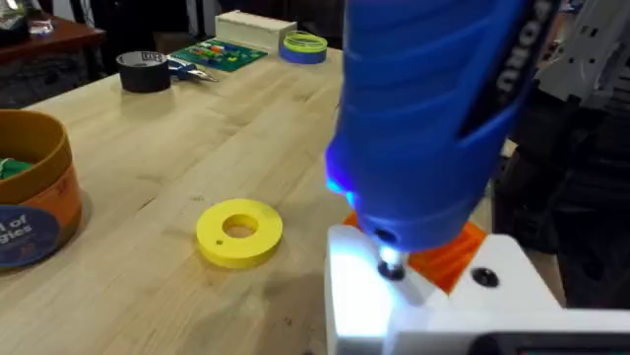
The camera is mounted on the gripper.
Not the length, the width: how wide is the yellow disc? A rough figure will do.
84mm
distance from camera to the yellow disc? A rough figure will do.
345mm
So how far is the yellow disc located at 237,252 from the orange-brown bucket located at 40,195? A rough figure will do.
171mm
